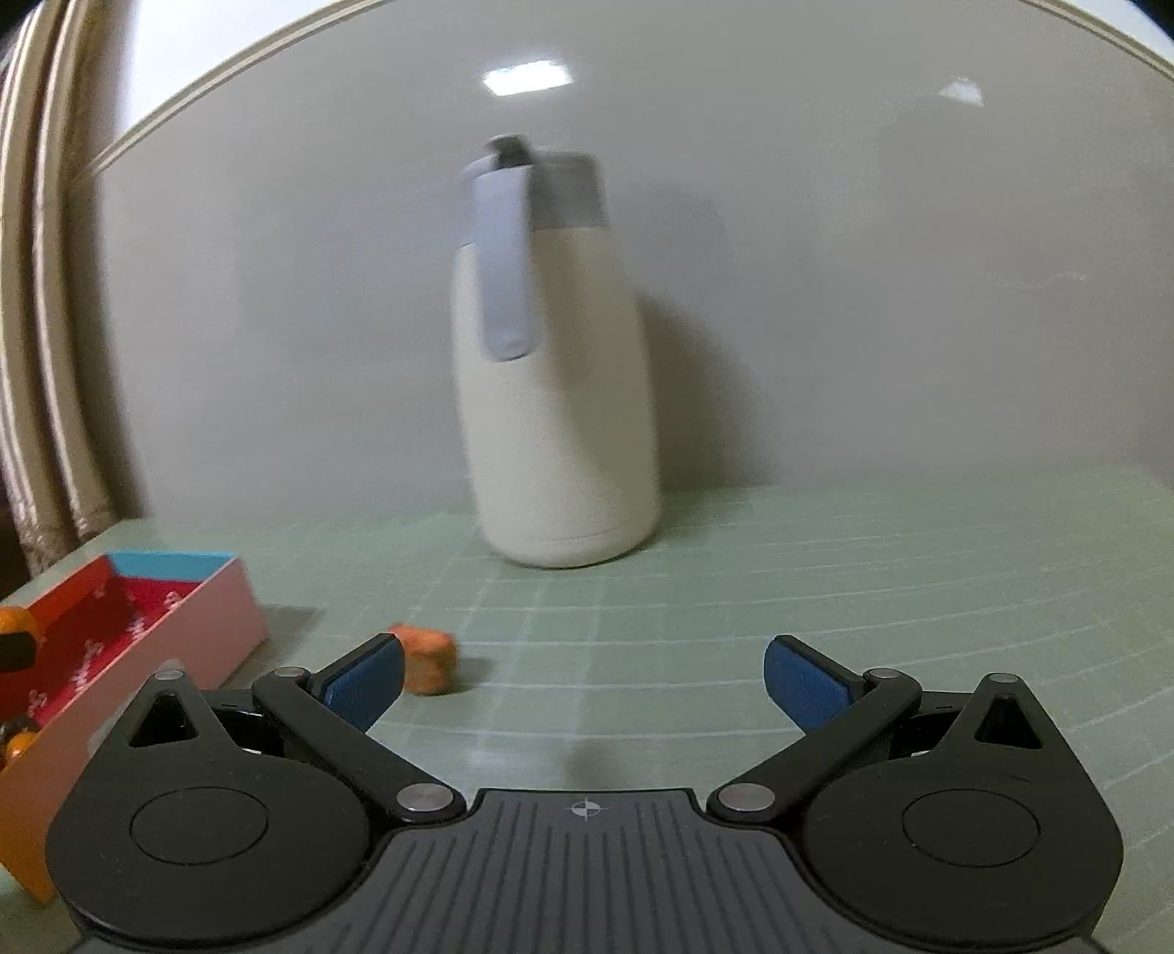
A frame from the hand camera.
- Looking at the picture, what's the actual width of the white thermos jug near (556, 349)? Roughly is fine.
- 120 mm
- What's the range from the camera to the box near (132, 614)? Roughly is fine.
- 314 mm
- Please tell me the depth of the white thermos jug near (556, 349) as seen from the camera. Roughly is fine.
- 295 mm
